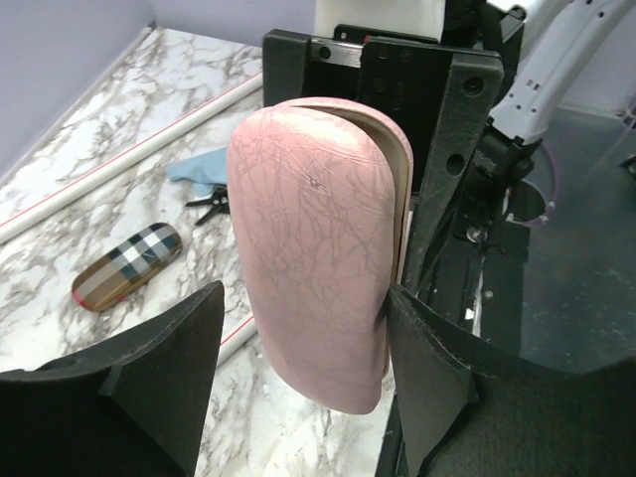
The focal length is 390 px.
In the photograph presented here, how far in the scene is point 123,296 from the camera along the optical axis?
538 millimetres

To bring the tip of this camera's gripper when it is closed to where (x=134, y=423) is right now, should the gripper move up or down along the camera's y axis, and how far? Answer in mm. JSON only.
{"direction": "down", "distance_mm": 17}

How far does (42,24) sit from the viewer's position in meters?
0.676

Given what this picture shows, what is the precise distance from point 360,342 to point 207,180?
1.803ft

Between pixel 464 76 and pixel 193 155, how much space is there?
606 mm

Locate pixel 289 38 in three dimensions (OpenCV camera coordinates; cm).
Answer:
(-1.4, -9.0, 17.0)

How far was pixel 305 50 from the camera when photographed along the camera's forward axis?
0.171 m

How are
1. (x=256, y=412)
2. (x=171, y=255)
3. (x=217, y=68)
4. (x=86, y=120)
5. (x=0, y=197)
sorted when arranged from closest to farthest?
1. (x=256, y=412)
2. (x=171, y=255)
3. (x=0, y=197)
4. (x=86, y=120)
5. (x=217, y=68)

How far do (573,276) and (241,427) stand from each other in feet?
1.657

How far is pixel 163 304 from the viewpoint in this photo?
1.781ft

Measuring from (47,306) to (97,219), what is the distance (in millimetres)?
151

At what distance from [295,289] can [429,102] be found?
106mm

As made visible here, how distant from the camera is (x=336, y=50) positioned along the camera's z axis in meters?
0.179

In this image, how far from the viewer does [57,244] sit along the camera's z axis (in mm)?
592

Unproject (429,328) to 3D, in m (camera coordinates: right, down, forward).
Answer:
(0.027, 0.021, 0.097)

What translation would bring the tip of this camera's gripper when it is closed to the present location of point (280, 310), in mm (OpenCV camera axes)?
(-9, 8, 6)

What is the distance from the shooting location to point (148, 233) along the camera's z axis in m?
0.558

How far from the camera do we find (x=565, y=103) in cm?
75.0

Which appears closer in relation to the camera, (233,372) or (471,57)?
(471,57)

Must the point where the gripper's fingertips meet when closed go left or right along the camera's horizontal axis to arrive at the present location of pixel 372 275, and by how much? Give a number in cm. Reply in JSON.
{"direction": "right", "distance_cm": 2.4}

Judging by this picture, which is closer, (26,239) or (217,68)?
(26,239)

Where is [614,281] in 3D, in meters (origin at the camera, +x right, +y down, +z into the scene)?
(0.427, 0.056, 0.560)

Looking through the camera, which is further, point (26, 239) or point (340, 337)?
point (26, 239)

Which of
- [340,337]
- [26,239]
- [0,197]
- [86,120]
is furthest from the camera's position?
[86,120]

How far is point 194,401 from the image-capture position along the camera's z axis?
0.112 meters

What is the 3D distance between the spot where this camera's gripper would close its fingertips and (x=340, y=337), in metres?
0.023

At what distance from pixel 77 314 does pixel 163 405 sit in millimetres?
541
